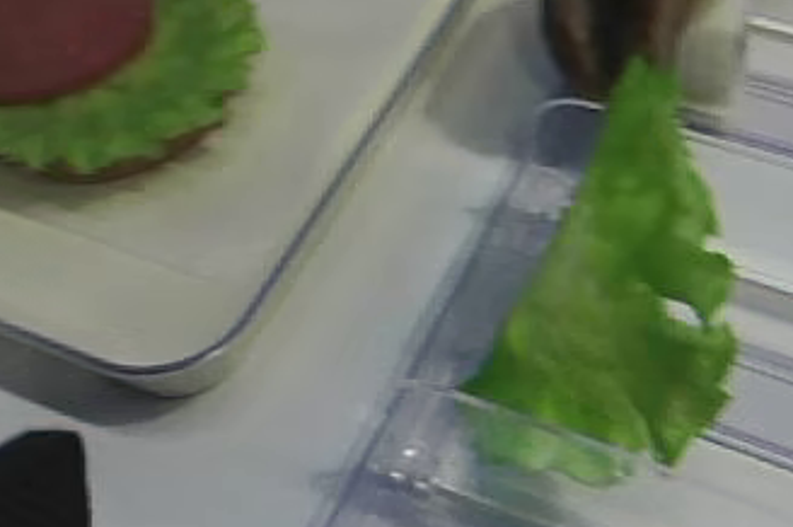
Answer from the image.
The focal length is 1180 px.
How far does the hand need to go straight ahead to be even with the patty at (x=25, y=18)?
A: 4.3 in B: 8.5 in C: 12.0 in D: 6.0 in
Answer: C
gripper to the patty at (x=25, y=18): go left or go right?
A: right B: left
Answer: B
